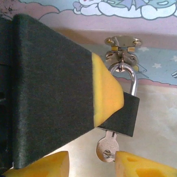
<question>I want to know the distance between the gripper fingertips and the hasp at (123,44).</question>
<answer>Distance is 73 mm.</answer>
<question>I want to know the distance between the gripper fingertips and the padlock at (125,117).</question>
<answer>Distance is 35 mm.</answer>
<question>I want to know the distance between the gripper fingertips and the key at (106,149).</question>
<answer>Distance is 20 mm.</answer>
